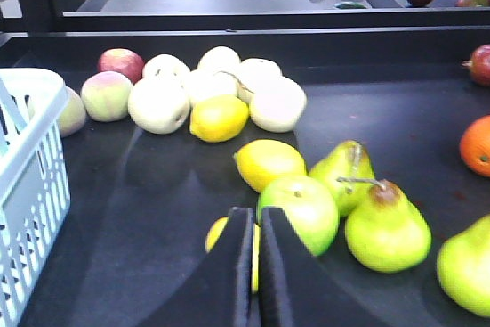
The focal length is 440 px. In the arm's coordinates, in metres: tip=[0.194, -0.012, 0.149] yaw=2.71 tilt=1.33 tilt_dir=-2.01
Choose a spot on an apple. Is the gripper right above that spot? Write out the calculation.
Apple: at (306, 201)
Spot straight below the gripper: (247, 315)
Gap right in the image ≈ 0.064 m
Gap up in the image ≈ 0.223 m
Image right, in the arm's axes = (cos(yaw), sin(yaw)) = (cos(2.71), sin(2.71)) = (-0.908, 0.418)
Image up, in the arm's axes = (-sin(yaw), cos(yaw)) = (-0.418, -0.908)
Move = gap right * image right + gap up * image up = 0.064 * (-0.908, 0.418) + 0.223 * (-0.418, -0.908) = (-0.151, -0.176) m
Target = tip + move = (0.194, -0.012) + (-0.151, -0.176) = (0.043, -0.188) m
Distance to move = sqrt((-0.151)^2 + (-0.176)^2) = 0.232 m
Lined up (within 0.02 m)? 0.232 >= 0.02, so no
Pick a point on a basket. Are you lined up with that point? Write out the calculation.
Basket: at (4, 159)
Spot straight below the gripper: (247, 315)
Gap right in the image ≈ -0.172 m
Gap up in the image ≈ 0.167 m
Image right, in the arm's axes = (cos(yaw), sin(yaw)) = (cos(2.71), sin(2.71)) = (-0.908, 0.418)
Image up, in the arm's axes = (-sin(yaw), cos(yaw)) = (-0.418, -0.908)
Move = gap right * image right + gap up * image up = -0.172 * (-0.908, 0.418) + 0.167 * (-0.418, -0.908) = (0.086, -0.224) m
Target = tip + move = (0.194, -0.012) + (0.086, -0.224) = (0.280, -0.236) m
Distance to move = sqrt(0.086^2 + (-0.224)^2) = 0.240 m
Lined up (within 0.02 m)? 0.240 >= 0.02, so no
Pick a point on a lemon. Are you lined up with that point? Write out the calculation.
Lemon: at (265, 159)
Spot straight below the gripper: (247, 315)
Gap right in the image ≈ 0.028 m
Gap up in the image ≈ 0.312 m
Image right, in the arm's axes = (cos(yaw), sin(yaw)) = (cos(2.71), sin(2.71)) = (-0.908, 0.418)
Image up, in the arm's axes = (-sin(yaw), cos(yaw)) = (-0.418, -0.908)
Move = gap right * image right + gap up * image up = 0.028 * (-0.908, 0.418) + 0.312 * (-0.418, -0.908) = (-0.156, -0.272) m
Target = tip + move = (0.194, -0.012) + (-0.156, -0.272) = (0.038, -0.284) m
Distance to move = sqrt((-0.156)^2 + (-0.272)^2) = 0.314 m
Lined up (within 0.02 m)? 0.314 >= 0.02, so no
